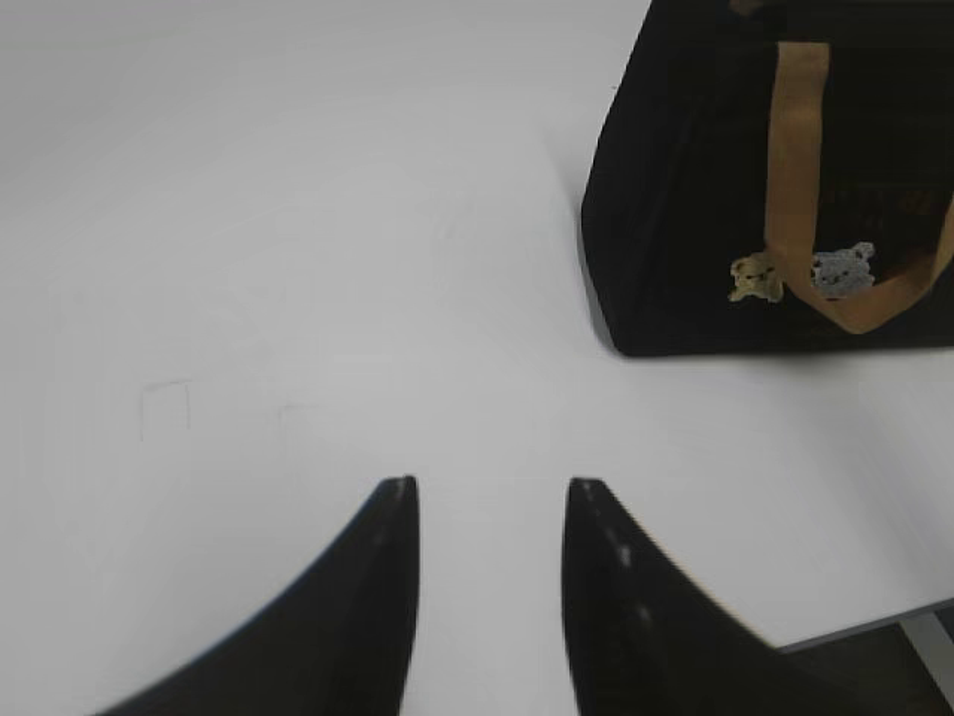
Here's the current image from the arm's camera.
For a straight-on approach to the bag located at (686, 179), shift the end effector 9.2 centimetres to the right and 2.2 centimetres up.
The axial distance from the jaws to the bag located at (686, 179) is 24.6 centimetres.
